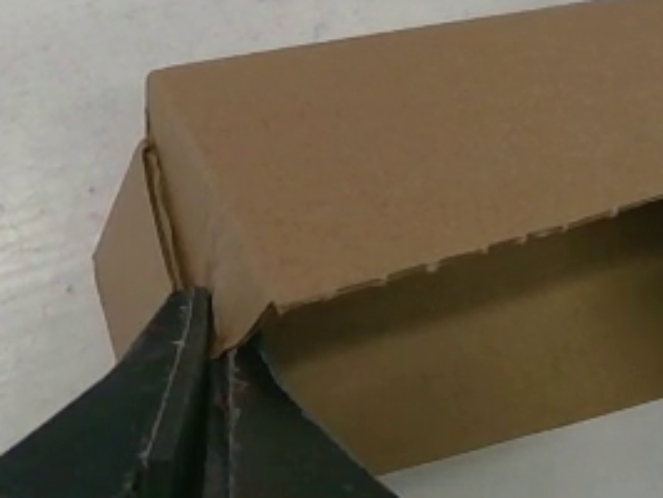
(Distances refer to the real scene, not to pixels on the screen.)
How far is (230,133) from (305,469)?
0.070 metres

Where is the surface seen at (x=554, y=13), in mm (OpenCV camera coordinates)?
(40, -43, 182)

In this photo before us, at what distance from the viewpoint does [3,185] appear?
243 mm

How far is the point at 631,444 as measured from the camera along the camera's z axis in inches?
11.24

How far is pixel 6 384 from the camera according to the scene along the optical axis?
0.236m

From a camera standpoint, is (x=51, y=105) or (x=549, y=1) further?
(x=549, y=1)

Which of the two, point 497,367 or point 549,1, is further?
point 549,1

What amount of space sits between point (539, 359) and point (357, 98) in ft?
0.188

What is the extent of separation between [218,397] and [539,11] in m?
0.108

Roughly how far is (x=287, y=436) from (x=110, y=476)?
0.018 metres

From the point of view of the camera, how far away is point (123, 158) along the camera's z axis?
0.254 meters

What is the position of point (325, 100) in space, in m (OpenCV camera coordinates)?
(-0.001, -0.023, 0.152)

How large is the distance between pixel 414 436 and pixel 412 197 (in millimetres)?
53

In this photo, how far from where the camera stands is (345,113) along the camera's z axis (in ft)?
0.489

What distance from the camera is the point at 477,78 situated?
16.0 cm

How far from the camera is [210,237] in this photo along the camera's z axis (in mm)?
136

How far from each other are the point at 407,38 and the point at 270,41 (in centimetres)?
10.7

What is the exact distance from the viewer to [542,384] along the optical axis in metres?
0.174

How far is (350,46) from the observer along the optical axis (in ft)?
0.551

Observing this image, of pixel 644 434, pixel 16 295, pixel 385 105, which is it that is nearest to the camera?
pixel 385 105

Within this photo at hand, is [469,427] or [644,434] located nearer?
[469,427]

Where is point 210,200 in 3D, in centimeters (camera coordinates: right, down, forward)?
(-1.7, -0.7, 13.4)

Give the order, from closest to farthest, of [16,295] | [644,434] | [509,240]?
[509,240] < [16,295] < [644,434]
